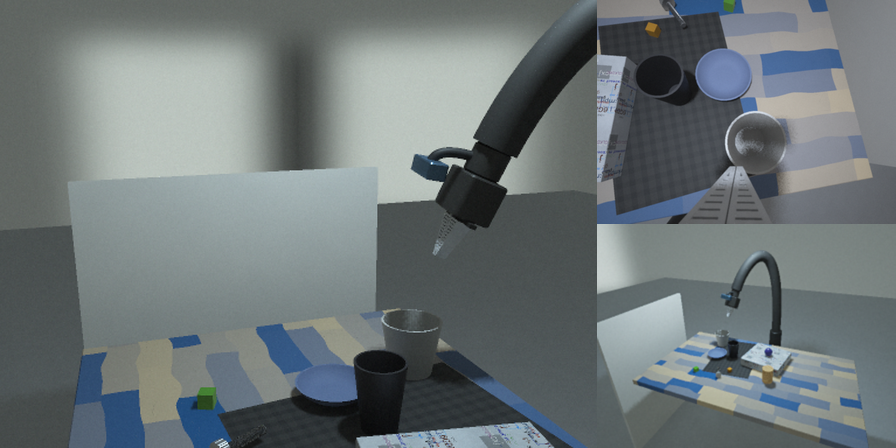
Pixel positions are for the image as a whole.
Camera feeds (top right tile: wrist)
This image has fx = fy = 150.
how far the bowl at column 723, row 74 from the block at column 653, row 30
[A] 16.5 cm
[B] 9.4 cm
A
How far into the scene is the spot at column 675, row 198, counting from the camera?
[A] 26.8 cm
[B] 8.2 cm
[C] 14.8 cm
A
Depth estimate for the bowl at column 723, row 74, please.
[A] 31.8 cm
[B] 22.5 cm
A
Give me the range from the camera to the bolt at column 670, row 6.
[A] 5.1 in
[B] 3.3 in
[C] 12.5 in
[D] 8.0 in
C
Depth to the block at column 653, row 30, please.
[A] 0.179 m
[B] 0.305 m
B
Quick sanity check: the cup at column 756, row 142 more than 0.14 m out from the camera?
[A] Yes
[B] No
A
